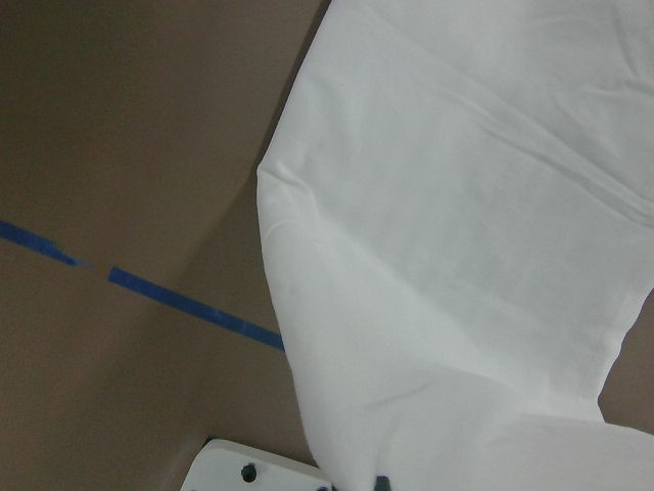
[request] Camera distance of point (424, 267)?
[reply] 34.5 cm.
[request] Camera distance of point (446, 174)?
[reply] 34.1 cm.
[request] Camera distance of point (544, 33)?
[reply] 34.0 cm.
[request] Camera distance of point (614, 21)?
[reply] 34.7 cm.
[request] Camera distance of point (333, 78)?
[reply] 31.9 cm.
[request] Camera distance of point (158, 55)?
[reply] 29.8 cm.
